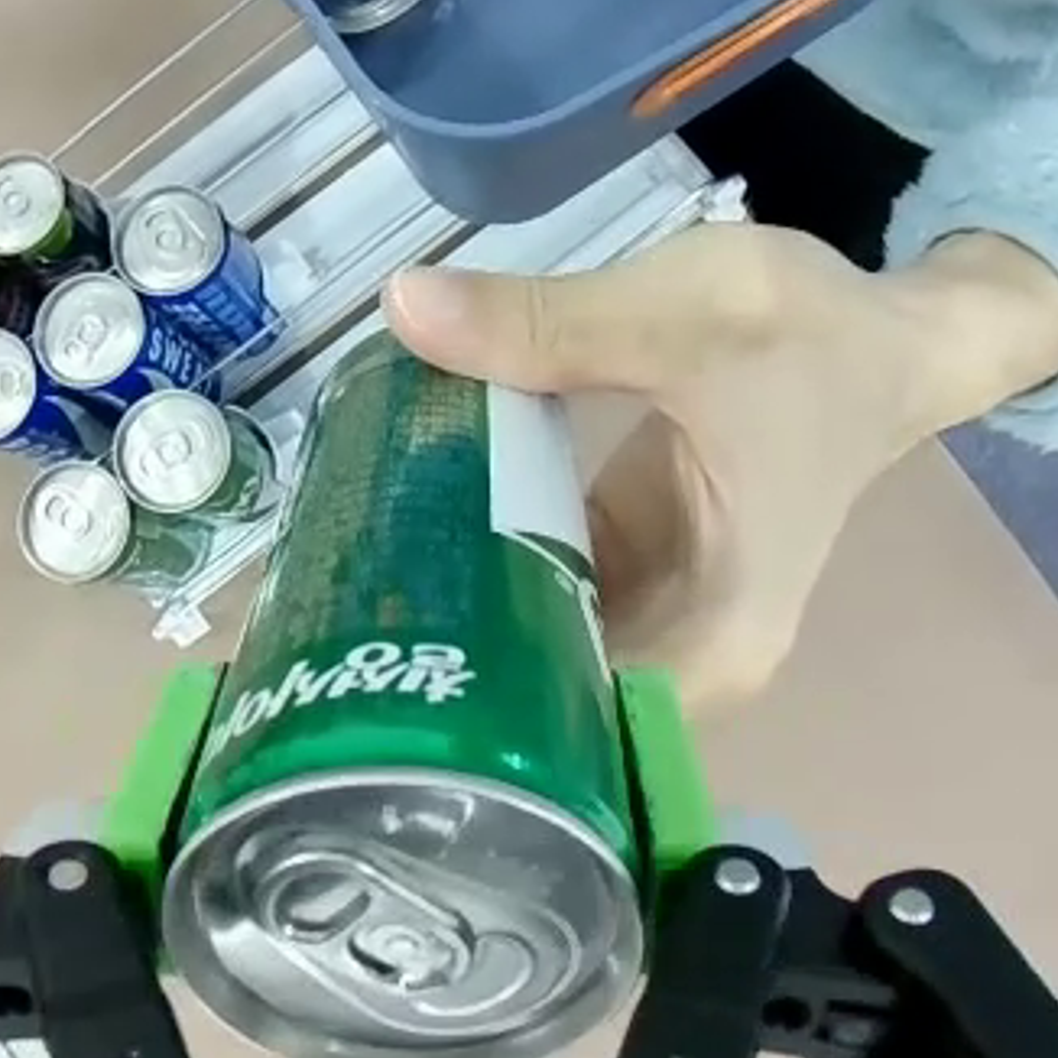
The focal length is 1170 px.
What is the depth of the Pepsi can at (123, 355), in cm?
51.8
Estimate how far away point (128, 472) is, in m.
0.486
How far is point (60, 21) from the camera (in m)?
0.690
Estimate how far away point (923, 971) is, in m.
0.090
